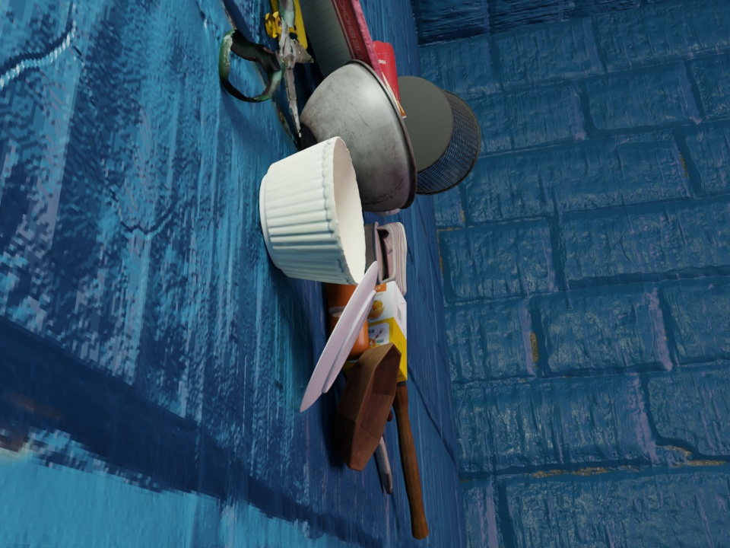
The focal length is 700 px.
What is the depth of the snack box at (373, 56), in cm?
81.0
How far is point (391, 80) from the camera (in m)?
0.954
